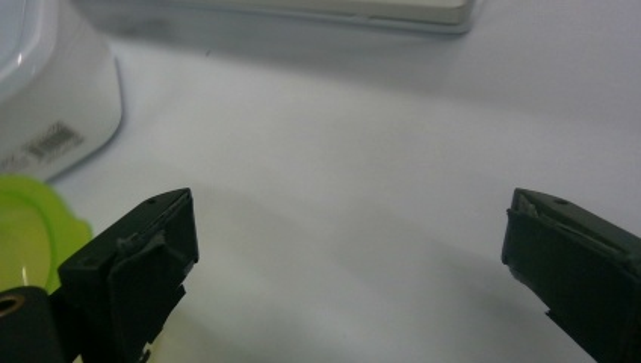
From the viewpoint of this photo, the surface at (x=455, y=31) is 17 centimetres away.
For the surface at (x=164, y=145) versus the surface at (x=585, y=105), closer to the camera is the surface at (x=585, y=105).
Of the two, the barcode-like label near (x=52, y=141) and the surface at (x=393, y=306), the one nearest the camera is the surface at (x=393, y=306).
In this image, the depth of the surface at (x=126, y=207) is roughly 18 centimetres.
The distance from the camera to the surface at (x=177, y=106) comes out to 21 centimetres.
